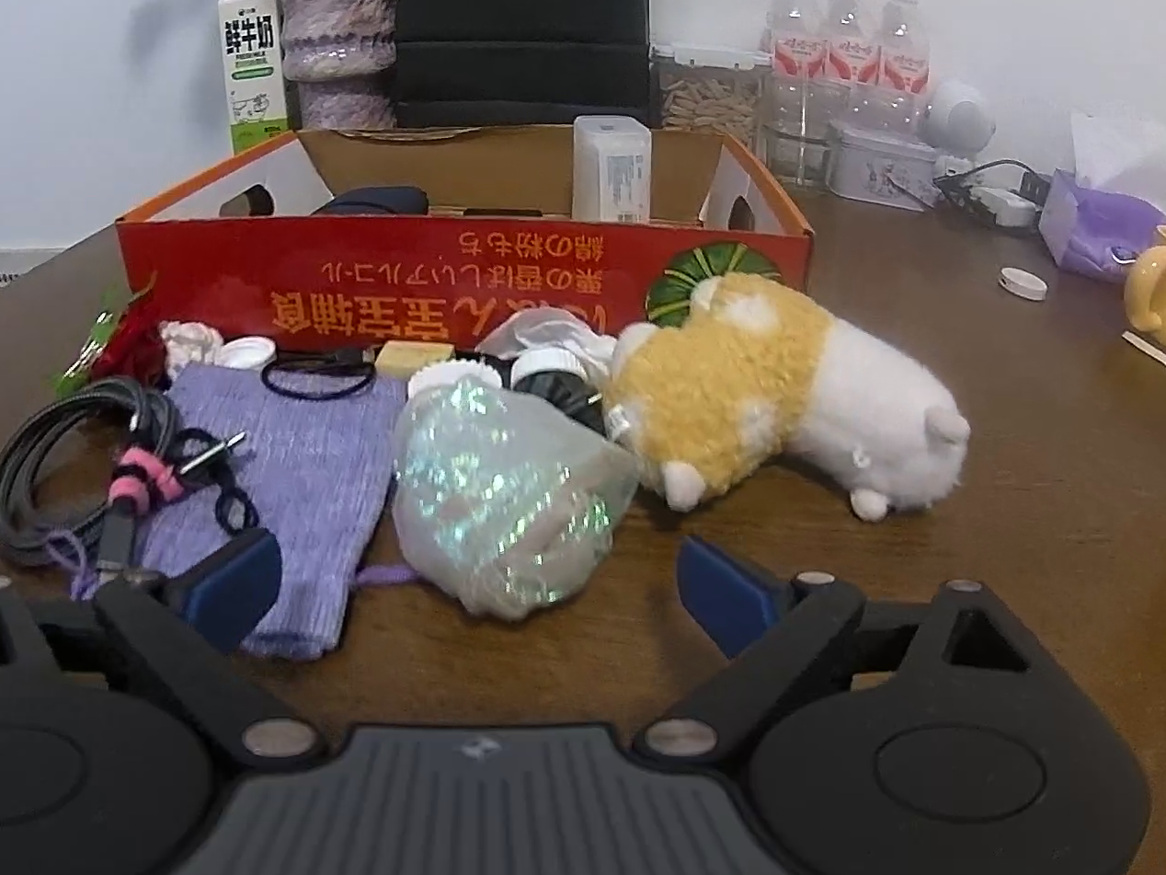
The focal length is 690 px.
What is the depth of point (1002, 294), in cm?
39.1
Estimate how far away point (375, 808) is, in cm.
4.7
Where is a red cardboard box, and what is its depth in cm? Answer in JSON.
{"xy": [234, 253], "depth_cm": 30.6}
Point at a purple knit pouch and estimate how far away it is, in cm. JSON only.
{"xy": [310, 465], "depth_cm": 24.7}
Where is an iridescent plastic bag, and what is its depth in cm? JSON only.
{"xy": [509, 501], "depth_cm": 16.1}
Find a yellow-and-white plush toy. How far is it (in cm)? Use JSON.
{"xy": [760, 373], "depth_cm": 21.7}
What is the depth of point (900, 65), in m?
0.576
